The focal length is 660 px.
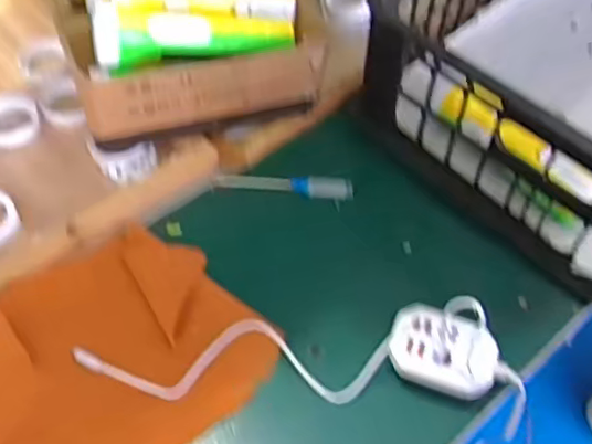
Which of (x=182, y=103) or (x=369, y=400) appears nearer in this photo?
(x=369, y=400)

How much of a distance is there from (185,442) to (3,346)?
0.146 metres

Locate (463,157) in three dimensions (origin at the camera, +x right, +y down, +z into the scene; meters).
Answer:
(0.144, -0.055, 0.567)

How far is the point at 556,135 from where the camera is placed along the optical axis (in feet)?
1.541

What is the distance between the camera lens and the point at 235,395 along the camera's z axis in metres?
0.474

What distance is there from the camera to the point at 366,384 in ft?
1.566

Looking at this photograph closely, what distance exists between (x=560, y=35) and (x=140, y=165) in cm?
48.8

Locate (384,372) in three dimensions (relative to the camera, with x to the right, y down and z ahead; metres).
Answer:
(0.065, 0.110, 0.483)

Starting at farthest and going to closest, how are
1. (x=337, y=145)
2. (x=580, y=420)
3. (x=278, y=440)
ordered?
(x=580, y=420)
(x=337, y=145)
(x=278, y=440)

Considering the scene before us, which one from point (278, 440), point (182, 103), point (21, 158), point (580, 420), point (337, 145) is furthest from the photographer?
point (580, 420)

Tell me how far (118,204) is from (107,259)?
0.212 ft

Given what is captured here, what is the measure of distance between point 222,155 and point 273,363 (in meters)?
0.208

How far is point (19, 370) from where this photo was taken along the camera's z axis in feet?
1.546

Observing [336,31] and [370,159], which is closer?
[370,159]

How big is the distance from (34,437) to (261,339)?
0.167m

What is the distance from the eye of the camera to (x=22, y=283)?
0.505 m

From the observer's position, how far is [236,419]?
466 millimetres

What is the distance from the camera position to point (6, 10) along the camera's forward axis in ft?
2.436

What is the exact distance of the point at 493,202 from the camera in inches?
22.60

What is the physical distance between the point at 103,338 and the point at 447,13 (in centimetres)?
45.2

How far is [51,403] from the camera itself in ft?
1.525

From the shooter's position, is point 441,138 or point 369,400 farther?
point 441,138

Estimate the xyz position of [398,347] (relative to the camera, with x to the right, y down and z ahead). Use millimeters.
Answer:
(74, 91, 479)
